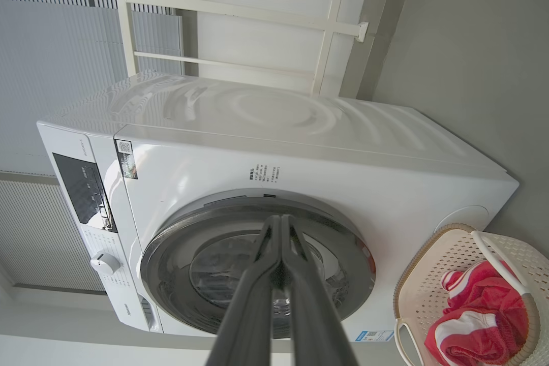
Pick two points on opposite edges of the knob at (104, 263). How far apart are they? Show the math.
True size ≈ 5.4 cm
Edges: (95, 254), (113, 272)
Apparent size = sqrt((113 - 95)^2 + (272 - 254)^2) = 25 px
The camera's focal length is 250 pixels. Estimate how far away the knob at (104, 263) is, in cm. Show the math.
Depth = focal length * true size / apparent size = 250 * 5.4 / 25 = 54.0 cm
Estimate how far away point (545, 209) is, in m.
0.404
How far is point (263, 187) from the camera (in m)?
0.430
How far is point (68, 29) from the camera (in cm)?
100.7
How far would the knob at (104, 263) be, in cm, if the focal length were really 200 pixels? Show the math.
Depth = focal length * true size / apparent size = 200 * 5.4 / 25 = 43.2 cm
